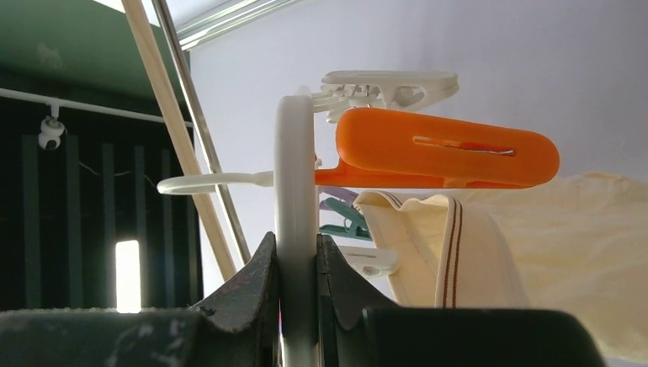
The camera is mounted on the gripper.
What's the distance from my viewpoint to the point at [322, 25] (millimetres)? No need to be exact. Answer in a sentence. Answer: The camera is separated from the point at [322, 25] by 551 mm.
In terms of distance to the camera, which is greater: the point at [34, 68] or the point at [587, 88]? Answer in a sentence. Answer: Of the point at [34, 68] and the point at [587, 88], the more distant from the viewpoint is the point at [34, 68].
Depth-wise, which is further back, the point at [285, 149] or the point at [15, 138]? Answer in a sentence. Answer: Checking the point at [285, 149] against the point at [15, 138], the farther from the camera turns out to be the point at [15, 138].
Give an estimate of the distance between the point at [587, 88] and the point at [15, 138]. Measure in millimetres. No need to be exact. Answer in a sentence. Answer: Measured point to point, the point at [587, 88] and the point at [15, 138] are 1760 mm apart.
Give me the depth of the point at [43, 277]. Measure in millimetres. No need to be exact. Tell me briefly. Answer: The depth at the point at [43, 277] is 1435 mm.
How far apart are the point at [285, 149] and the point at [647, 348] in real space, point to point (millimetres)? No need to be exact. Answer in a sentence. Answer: The vector from the point at [285, 149] to the point at [647, 348] has a length of 274 mm.
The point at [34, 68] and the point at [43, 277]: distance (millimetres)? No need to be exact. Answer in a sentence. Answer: Measured point to point, the point at [34, 68] and the point at [43, 277] are 843 mm apart.
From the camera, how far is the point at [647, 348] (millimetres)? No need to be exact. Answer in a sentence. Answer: Seen from the camera, the point at [647, 348] lies at a depth of 233 mm.
